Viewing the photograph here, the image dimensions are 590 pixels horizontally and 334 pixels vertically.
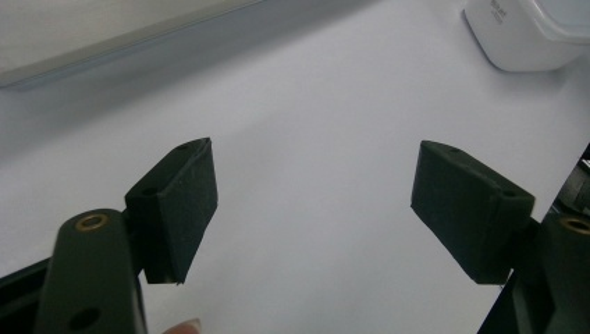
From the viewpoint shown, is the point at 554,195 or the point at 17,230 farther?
the point at 554,195

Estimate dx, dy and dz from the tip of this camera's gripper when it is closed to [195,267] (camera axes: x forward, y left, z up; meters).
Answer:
(0.064, 0.062, -0.062)

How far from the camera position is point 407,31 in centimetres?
32.0

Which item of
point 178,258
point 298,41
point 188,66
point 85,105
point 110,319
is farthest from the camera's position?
point 298,41

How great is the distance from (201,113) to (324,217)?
4.44 inches

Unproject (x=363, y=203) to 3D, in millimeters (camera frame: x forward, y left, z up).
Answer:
(222, -50, -27)

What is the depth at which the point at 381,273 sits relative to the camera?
0.674 feet

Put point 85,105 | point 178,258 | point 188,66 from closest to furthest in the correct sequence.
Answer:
point 178,258 → point 85,105 → point 188,66

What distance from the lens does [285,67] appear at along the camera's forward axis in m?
0.251

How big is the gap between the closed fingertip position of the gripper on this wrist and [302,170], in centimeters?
11.0

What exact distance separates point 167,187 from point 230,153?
134 mm

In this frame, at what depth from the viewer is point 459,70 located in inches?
12.64

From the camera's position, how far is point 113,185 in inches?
6.92

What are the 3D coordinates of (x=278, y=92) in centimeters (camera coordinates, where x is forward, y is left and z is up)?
(23.8, 1.3, 5.9)

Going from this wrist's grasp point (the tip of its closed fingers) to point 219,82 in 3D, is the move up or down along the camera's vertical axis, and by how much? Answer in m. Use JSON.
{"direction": "up", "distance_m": 0.058}

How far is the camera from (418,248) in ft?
0.727

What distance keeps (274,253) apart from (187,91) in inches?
5.06

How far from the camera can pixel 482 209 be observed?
0.255 ft

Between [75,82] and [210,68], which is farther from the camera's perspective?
[210,68]

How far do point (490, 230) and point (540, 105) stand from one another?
36.2 cm

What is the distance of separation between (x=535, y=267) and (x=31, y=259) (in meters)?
0.206

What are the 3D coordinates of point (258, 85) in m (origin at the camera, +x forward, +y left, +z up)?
(0.235, 0.029, 0.064)

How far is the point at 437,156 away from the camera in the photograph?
3.70 inches

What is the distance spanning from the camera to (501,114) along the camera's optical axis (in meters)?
0.313

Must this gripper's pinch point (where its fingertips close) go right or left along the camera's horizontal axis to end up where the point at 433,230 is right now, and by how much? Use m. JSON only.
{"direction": "right", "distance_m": 0.040}

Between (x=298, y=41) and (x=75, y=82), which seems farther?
(x=298, y=41)

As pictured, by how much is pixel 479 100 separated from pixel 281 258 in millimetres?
266
